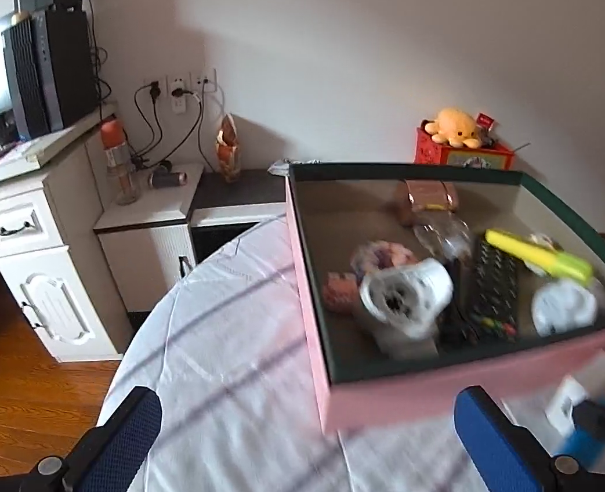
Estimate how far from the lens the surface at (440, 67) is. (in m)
1.132
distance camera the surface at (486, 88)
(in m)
1.181
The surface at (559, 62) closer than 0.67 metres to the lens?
No
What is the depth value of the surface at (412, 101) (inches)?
47.2
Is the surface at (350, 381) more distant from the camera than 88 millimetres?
Yes
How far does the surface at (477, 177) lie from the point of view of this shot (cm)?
35.4
